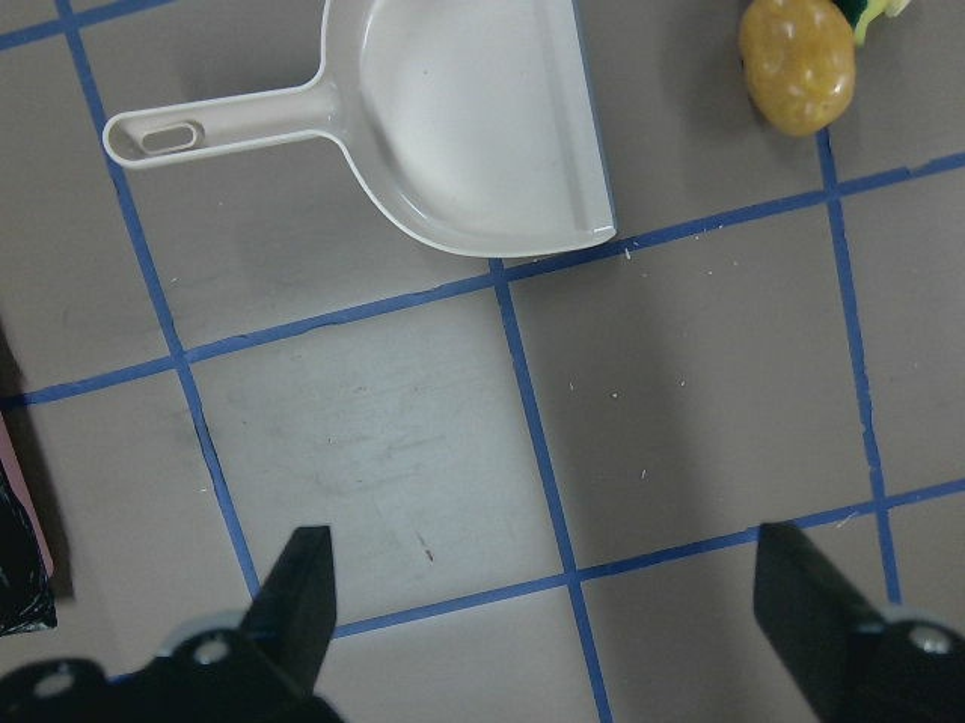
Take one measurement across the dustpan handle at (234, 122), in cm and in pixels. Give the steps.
Real size ≈ 13.3 cm
Edge pixels: (105, 145), (338, 104)
Apparent size = √((338 − 105)² + (145 − 104)²) = 237 px
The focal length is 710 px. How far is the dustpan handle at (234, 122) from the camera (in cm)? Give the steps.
Distance from the camera = focal length × real size / apparent size = 710 × 13.3 / 237 = 39.8 cm
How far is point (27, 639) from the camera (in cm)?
55.2
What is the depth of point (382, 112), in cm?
47.9
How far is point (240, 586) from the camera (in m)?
0.546
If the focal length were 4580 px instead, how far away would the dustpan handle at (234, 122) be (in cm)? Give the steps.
Distance from the camera = focal length × real size / apparent size = 4580 × 13.3 / 237 = 257.0 cm
